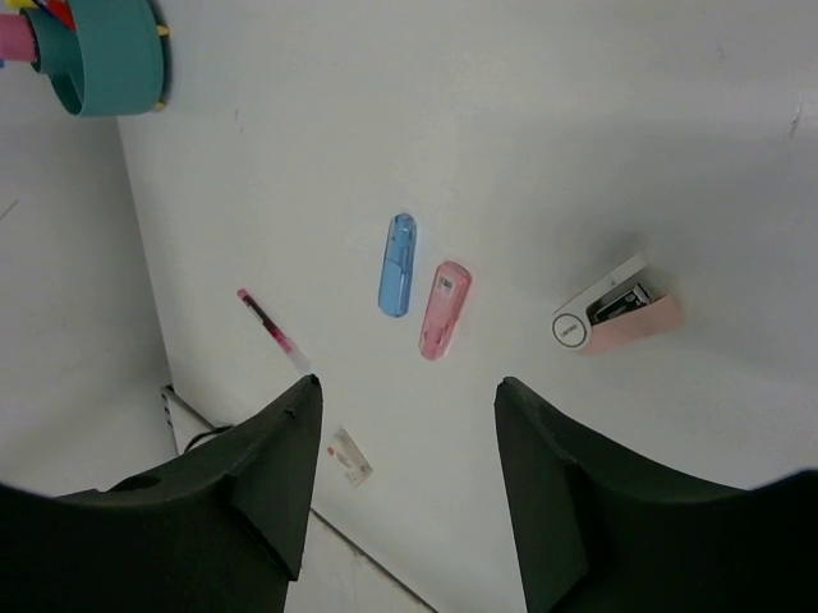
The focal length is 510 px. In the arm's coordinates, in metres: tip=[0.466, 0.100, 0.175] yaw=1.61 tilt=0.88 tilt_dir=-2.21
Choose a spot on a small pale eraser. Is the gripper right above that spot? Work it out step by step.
Small pale eraser: at (341, 450)
Going straight down, the gripper lands at: (627, 274)
Error right in the picture ≈ -0.274 m
Error up in the picture ≈ -0.246 m
Picture right, in the arm's axes = (cos(yaw), sin(yaw)) = (cos(1.61), sin(1.61)) = (-0.039, 0.999)
Picture up, in the arm's axes = (-sin(yaw), cos(yaw)) = (-0.999, -0.039)
Move = error right × picture right + error up × picture up = -0.274 × (-0.039, 0.999) + (-0.246) × (-0.999, -0.039) = (0.256, -0.264) m
New position = tip + move = (0.466, 0.100) + (0.256, -0.264) = (0.722, -0.164) m
Distance to move = √(0.256² + (-0.264)²) = 0.368 m
Lined up (within 0.02 m)? 0.368 ≥ 0.02, so no
